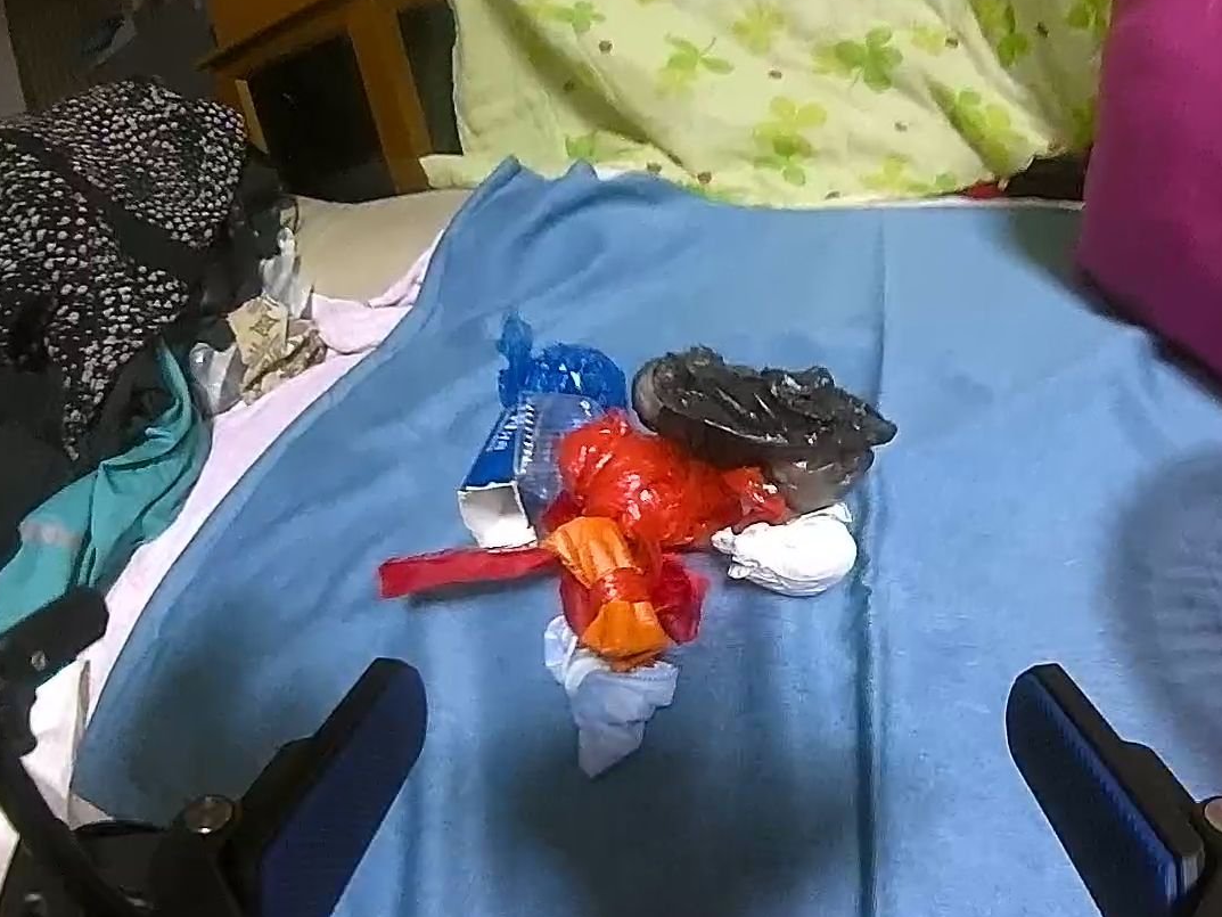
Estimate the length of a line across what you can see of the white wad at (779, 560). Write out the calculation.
Physical span ~ 6.2 cm
Edge pixels: (727, 572), (856, 544)
Span in the image = sqrt((856 - 727)**2 + (572 - 544)**2) = 132 px
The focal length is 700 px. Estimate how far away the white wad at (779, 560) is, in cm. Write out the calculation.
Distance = focal length * physical span / span in the image = 700 * 6.2 / 132 = 32.9 cm
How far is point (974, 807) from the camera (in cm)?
23.5
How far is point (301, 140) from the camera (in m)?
0.976
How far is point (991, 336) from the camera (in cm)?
51.8
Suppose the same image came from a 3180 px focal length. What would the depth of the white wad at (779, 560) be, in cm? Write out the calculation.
Distance = focal length * physical span / span in the image = 3180 * 6.2 / 132 = 149.4 cm
